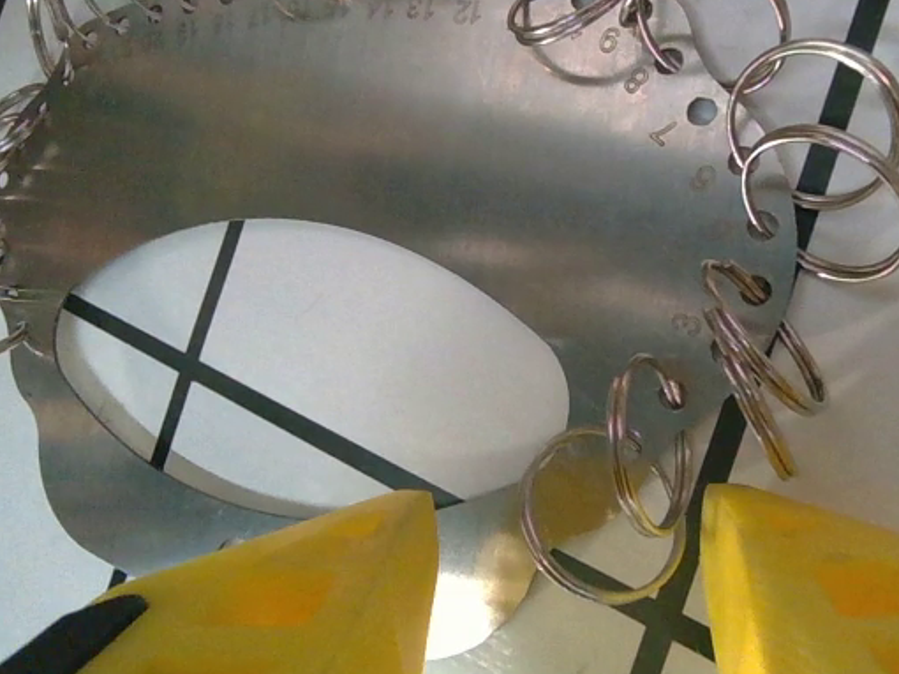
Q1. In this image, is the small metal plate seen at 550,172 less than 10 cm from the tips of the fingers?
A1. Yes.

